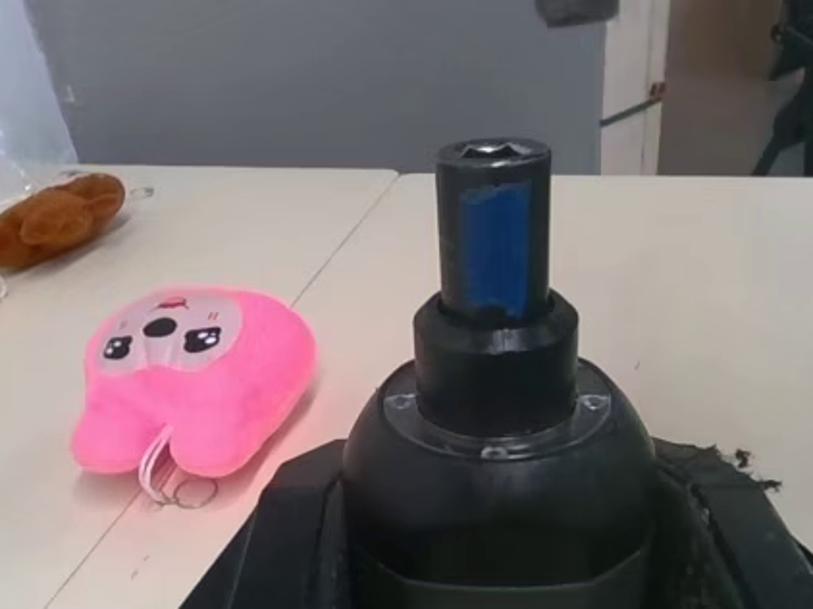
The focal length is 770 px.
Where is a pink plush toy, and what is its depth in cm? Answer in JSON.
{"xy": [199, 370], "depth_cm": 28.0}
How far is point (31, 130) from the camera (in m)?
0.750
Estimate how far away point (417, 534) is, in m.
0.074
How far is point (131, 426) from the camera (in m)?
0.279
